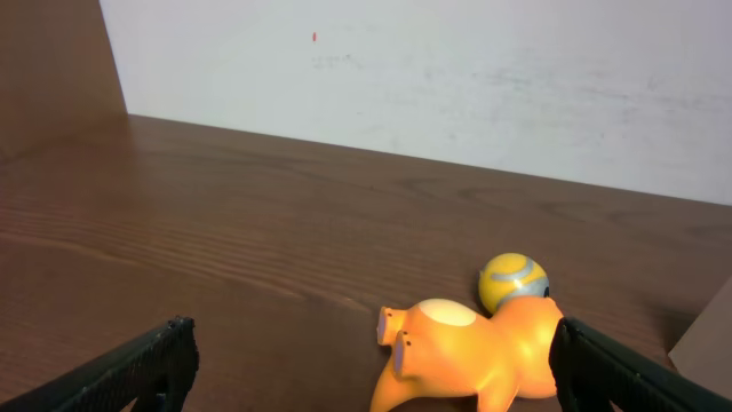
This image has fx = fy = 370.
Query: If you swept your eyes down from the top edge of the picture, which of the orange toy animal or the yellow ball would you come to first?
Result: the yellow ball
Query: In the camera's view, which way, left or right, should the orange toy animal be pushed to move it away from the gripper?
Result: right
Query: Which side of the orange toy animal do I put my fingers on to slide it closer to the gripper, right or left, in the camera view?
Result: right
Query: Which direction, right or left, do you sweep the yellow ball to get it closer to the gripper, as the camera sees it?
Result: left
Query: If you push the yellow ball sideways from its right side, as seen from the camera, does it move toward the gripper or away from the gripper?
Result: toward the gripper
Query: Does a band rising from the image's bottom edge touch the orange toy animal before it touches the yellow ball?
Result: yes
